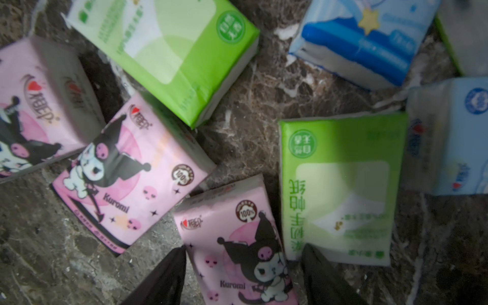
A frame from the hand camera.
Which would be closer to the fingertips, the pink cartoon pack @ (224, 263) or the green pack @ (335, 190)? The pink cartoon pack
